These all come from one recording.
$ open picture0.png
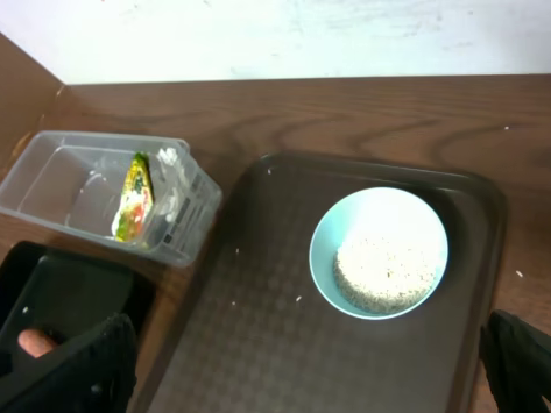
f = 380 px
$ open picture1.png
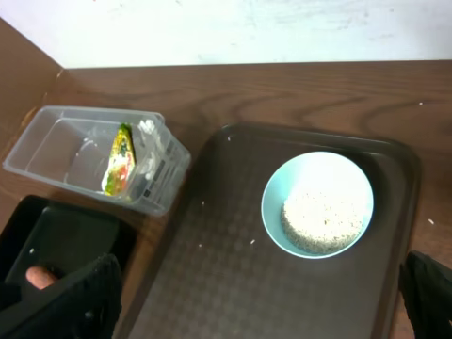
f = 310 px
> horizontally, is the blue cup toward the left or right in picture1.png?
right
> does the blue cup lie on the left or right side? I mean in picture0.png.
right
